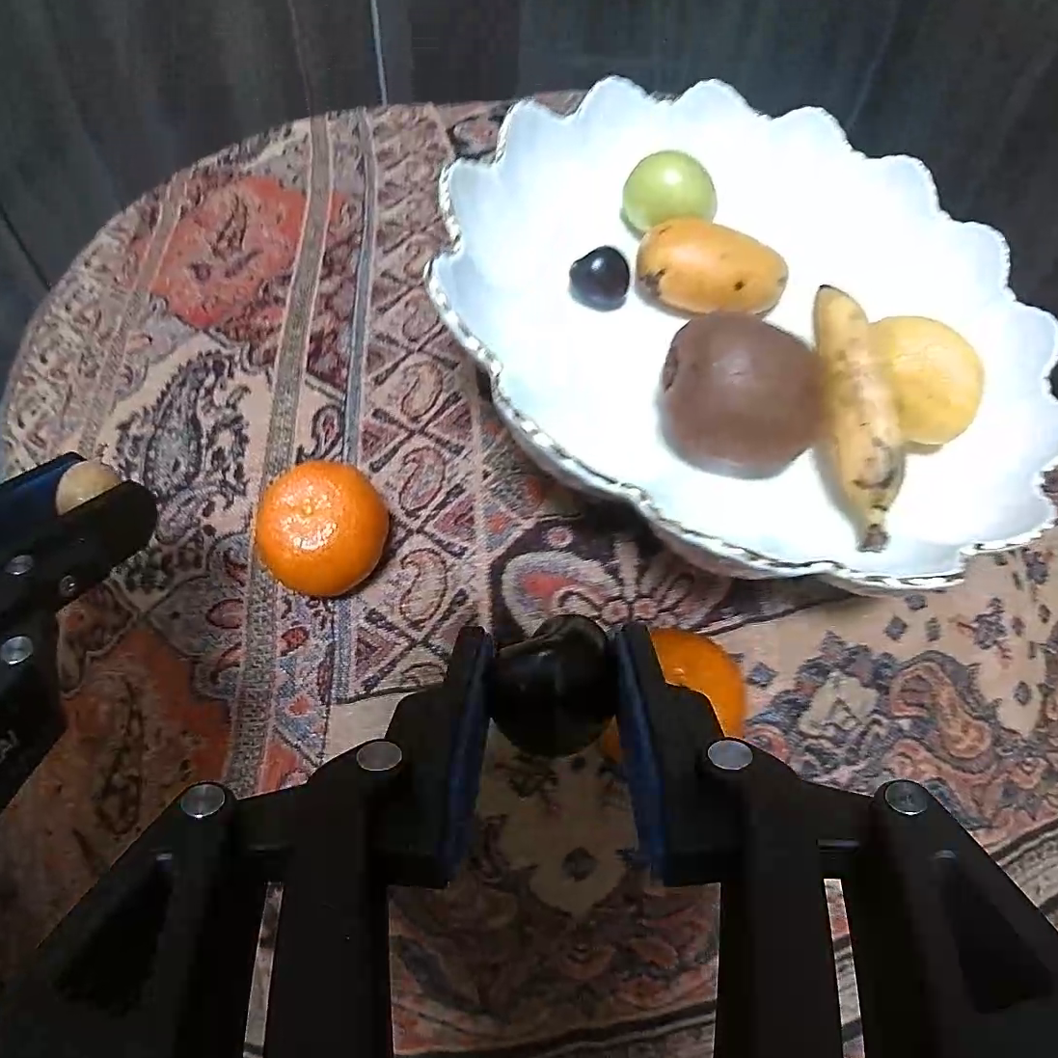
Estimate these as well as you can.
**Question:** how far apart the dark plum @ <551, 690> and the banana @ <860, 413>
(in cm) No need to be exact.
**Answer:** 16 cm

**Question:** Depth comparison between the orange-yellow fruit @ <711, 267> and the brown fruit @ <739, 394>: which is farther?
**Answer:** the orange-yellow fruit

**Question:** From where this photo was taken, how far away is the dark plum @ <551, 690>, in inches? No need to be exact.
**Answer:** 4 in

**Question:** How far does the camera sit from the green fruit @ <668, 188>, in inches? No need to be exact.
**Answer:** 10 in

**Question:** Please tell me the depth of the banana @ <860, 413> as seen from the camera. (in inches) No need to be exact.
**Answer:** 8 in

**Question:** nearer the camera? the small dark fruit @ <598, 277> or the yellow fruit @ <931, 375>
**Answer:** the yellow fruit

